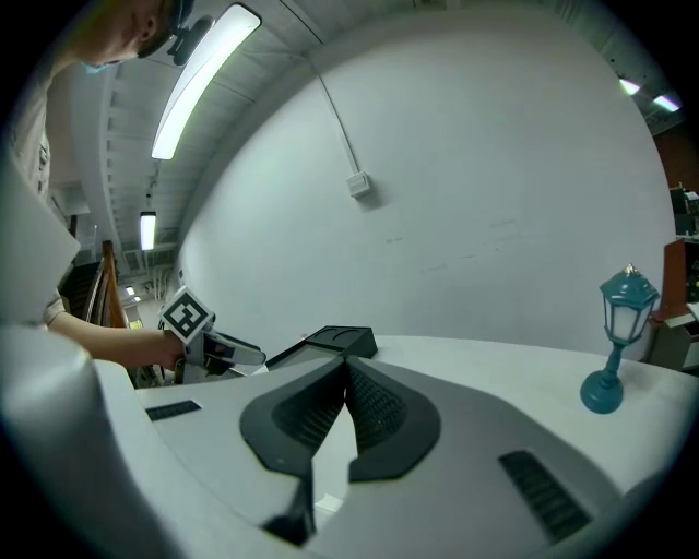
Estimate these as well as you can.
What's the depth to the spot at pixel (357, 325)?
32 in
From where this photo was taken, how far away is the spot at pixel (256, 192)?
38 in
Guess how far the spot at pixel (354, 203) is from the lens.
27 in
Depth estimate for the spot at pixel (205, 242), please.
59 in
